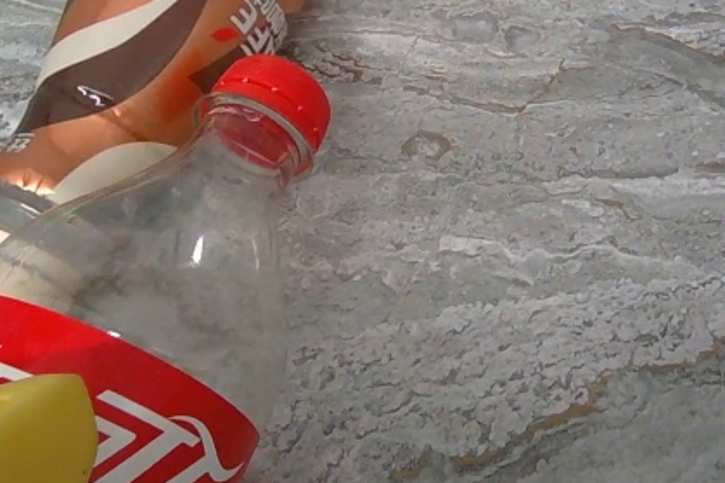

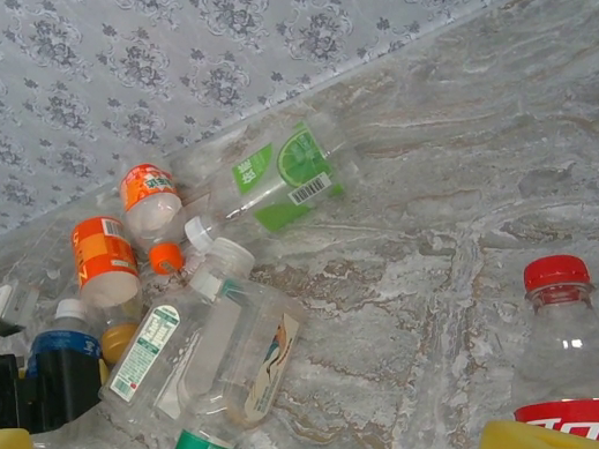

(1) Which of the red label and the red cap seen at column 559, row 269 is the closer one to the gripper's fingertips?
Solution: the red label
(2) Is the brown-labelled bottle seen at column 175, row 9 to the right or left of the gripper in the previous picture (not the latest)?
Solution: left
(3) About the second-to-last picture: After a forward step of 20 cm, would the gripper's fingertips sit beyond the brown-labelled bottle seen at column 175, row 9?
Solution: yes
